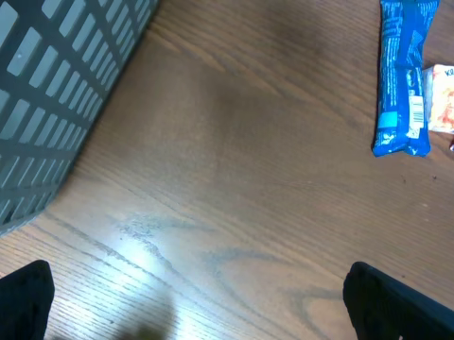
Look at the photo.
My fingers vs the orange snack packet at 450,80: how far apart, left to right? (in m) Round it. 0.29 m right
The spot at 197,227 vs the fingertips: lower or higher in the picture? higher
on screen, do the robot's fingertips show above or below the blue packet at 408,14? below
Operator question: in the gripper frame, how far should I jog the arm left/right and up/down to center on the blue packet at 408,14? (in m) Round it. 0.25 m right and 0.08 m up
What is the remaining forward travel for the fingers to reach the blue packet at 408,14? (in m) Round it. 0.33 m
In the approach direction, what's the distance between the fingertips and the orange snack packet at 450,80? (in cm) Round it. 29 cm
